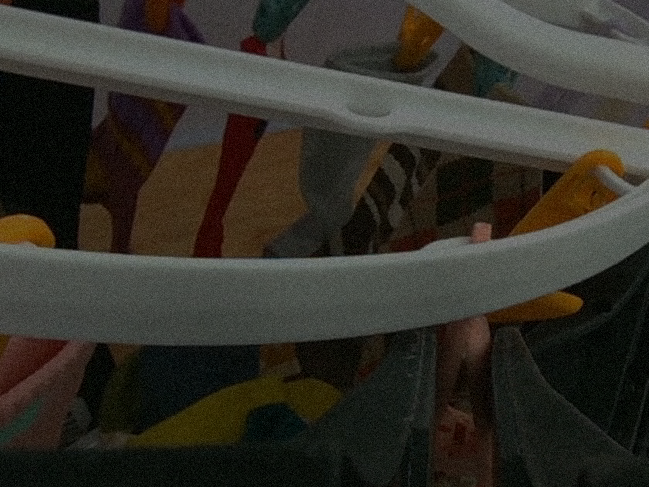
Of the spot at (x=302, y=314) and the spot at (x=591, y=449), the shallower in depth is the spot at (x=591, y=449).
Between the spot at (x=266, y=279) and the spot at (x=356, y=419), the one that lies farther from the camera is the spot at (x=266, y=279).
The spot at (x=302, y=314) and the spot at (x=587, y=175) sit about 0.09 metres from each other.
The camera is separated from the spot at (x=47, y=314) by 0.11 metres.
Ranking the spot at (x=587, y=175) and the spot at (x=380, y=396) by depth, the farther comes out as the spot at (x=587, y=175).
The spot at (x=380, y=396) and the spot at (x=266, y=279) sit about 0.03 metres from each other.
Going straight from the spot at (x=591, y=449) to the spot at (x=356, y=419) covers 0.03 metres.
